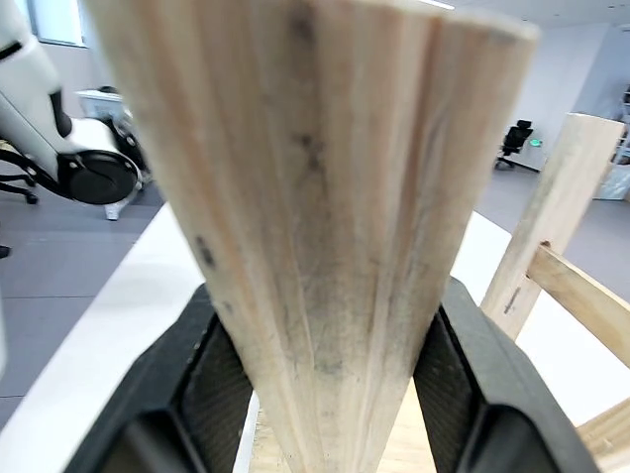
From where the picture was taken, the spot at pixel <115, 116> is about 329 millimeters away.
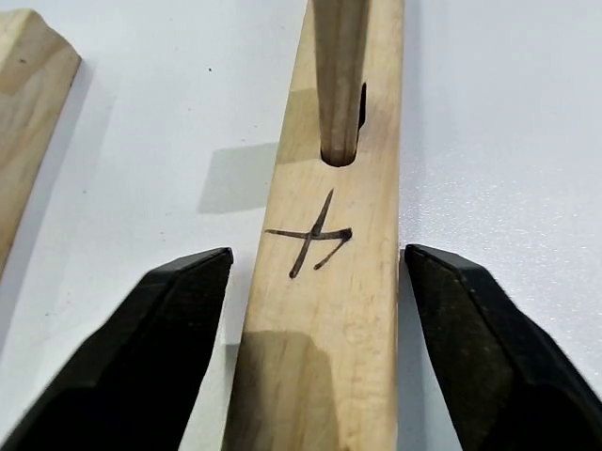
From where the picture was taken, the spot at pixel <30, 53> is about 140 millimeters away.
